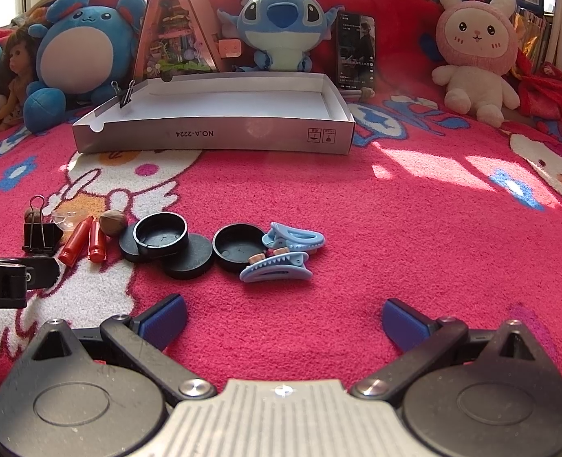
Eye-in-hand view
Estimate the camera's range to the spot at pixel column 148, row 219.
Answer: The spot at pixel column 148, row 219 has a depth from the camera of 0.179m.
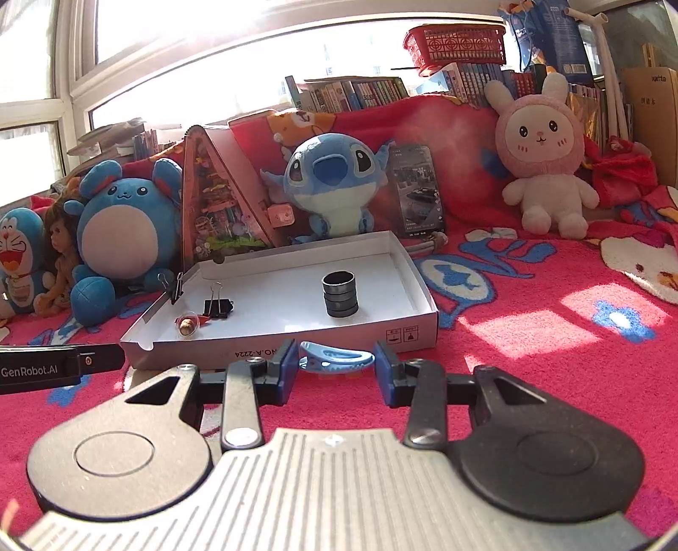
Estimate the camera's range to the spot at pixel column 131, row 262.
Answer: The spot at pixel column 131, row 262 has a depth from the camera of 0.440m.
